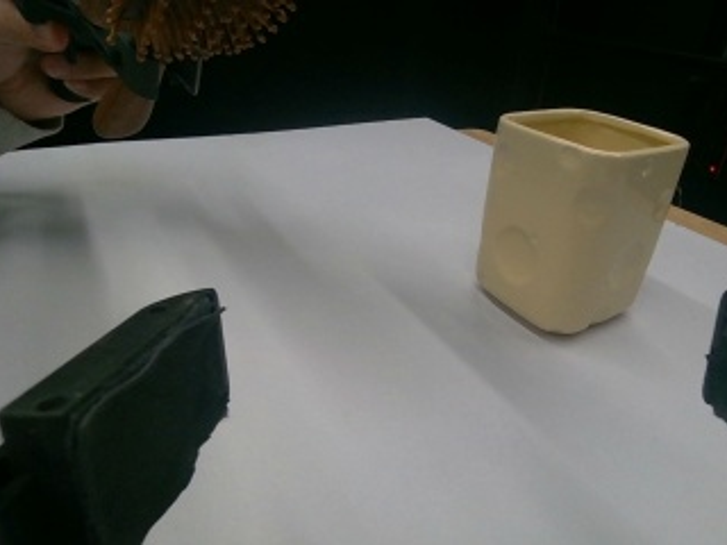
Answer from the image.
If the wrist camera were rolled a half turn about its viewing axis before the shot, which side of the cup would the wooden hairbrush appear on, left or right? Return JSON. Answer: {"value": "right"}
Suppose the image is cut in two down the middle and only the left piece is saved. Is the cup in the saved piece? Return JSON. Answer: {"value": "no"}
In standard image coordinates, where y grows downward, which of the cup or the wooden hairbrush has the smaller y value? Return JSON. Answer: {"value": "the wooden hairbrush"}
